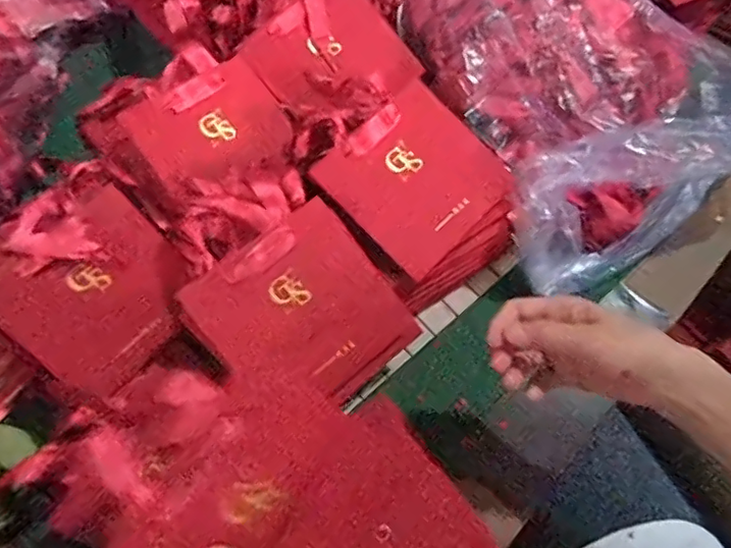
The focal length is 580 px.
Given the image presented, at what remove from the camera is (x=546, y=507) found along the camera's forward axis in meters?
0.61

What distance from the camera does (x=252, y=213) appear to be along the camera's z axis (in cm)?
50.6

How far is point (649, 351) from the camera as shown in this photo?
0.38 meters

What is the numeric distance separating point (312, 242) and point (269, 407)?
0.469 feet

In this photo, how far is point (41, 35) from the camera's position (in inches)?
26.30

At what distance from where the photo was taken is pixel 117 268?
52.1cm

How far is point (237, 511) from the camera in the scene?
34.7 cm

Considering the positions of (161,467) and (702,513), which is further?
(702,513)

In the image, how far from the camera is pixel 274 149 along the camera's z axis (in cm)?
57.8

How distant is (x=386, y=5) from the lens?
701mm

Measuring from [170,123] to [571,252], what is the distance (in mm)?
387

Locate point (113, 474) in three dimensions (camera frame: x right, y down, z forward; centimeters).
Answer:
(-13.6, 10.7, 33.2)

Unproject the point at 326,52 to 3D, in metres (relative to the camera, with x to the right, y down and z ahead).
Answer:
(-0.038, -0.222, 0.568)

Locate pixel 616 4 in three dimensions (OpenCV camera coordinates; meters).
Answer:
(0.248, -0.267, 0.543)

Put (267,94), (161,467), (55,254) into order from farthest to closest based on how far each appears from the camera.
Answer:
1. (267,94)
2. (55,254)
3. (161,467)

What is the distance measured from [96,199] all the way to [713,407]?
0.51m

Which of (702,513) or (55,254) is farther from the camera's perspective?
(702,513)

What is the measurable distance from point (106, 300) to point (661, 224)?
53.0 cm

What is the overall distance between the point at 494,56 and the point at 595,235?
208 millimetres

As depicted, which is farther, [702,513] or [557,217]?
[702,513]

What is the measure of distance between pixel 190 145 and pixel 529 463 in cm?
46.5

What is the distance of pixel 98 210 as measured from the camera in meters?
0.52

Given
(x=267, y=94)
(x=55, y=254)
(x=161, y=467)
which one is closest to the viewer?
(x=161, y=467)
